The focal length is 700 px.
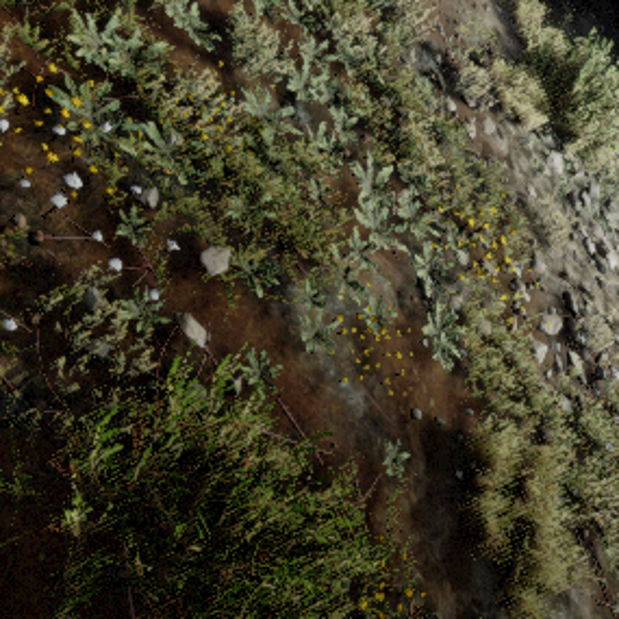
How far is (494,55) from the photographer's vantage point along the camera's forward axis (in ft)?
18.4

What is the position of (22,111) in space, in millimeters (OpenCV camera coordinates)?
(-1146, -808, 2980)

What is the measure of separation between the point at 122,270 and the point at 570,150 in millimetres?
4640

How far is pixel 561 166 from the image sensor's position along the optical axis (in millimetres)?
5955

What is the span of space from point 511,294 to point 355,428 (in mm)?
1774

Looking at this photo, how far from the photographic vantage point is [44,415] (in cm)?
254

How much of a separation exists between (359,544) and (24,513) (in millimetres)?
1269

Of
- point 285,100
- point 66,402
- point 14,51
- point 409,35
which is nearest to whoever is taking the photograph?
point 66,402

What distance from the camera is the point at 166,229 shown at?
10.4 ft

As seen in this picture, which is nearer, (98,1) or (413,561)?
(413,561)

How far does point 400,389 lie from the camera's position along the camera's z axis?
3642mm

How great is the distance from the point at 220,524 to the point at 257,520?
18 cm

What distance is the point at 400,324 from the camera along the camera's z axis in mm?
3848

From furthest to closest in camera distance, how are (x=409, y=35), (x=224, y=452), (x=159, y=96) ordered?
(x=409, y=35)
(x=159, y=96)
(x=224, y=452)

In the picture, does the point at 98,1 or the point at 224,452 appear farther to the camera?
the point at 98,1

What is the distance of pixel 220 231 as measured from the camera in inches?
132

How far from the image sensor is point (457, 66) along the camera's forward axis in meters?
5.52

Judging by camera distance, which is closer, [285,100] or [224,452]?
[224,452]

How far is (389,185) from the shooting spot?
431cm

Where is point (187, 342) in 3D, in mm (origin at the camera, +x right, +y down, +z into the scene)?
(-491, 135, 2998)

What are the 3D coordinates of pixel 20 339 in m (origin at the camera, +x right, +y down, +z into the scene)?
(-1.00, 0.11, 2.60)

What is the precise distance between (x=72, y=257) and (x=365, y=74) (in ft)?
8.48

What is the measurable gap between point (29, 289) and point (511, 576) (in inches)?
103
